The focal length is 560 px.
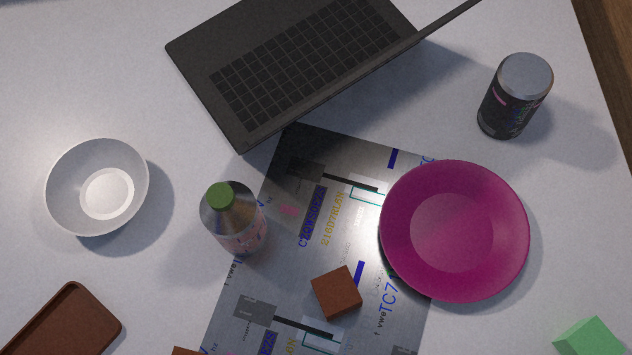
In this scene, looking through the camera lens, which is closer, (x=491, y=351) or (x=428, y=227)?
(x=491, y=351)

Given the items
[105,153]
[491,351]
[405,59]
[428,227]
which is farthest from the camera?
[405,59]

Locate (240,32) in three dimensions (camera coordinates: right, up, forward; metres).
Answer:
(-0.113, 0.218, 0.836)

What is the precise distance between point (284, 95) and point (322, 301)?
30.2 centimetres

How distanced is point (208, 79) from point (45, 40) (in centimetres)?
27.8

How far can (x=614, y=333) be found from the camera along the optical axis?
0.666 metres

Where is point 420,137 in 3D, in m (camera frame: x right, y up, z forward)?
(0.144, 0.055, 0.771)

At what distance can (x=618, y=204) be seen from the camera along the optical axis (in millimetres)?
723

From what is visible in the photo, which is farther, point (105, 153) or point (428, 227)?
point (105, 153)

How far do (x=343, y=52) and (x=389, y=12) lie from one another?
97 millimetres

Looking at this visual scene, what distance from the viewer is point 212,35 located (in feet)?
2.744

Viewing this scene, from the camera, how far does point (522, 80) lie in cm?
65.8

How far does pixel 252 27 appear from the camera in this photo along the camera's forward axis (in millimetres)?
838

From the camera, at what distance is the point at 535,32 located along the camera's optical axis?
2.699 ft

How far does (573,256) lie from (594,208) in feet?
0.236

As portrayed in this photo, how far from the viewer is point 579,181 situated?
0.737 meters

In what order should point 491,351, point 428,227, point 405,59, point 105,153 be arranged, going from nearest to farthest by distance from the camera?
point 491,351, point 428,227, point 105,153, point 405,59

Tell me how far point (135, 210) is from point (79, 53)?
30.1 centimetres

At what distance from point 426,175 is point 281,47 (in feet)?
0.943

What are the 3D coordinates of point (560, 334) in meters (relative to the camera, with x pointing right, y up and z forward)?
(0.293, -0.188, 0.669)

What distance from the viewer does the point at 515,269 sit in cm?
67.8

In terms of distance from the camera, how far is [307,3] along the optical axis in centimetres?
84.8

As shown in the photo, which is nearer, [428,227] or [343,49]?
[428,227]
